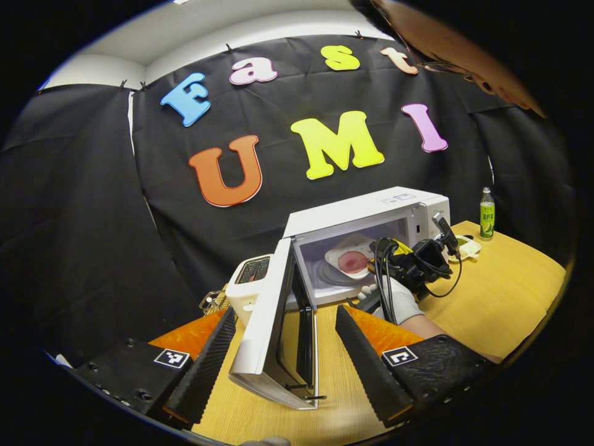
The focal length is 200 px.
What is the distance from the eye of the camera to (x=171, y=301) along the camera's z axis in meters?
0.683

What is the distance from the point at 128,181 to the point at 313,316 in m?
0.939

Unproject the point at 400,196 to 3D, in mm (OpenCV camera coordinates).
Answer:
(289, -86, 498)

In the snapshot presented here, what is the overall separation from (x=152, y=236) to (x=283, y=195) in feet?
2.008

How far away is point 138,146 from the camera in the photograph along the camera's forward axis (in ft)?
2.262

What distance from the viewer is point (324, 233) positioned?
40.4 cm

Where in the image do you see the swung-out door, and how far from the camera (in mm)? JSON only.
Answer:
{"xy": [272, 327], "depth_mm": 150}

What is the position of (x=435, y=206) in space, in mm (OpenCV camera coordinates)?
(310, -43, 363)

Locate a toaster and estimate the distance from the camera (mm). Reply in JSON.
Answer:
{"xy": [251, 279], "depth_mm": 434}

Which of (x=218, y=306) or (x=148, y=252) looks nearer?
(x=218, y=306)

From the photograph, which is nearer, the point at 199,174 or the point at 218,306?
the point at 218,306

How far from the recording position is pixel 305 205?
79.0 centimetres

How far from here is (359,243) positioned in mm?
452

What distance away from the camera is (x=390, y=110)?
714 mm

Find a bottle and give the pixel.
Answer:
[486, 214]

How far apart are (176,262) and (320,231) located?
2.456 ft

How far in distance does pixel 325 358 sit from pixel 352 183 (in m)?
0.711

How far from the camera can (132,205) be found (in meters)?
0.629

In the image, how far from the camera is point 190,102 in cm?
68.0

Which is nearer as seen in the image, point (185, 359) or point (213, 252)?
point (185, 359)
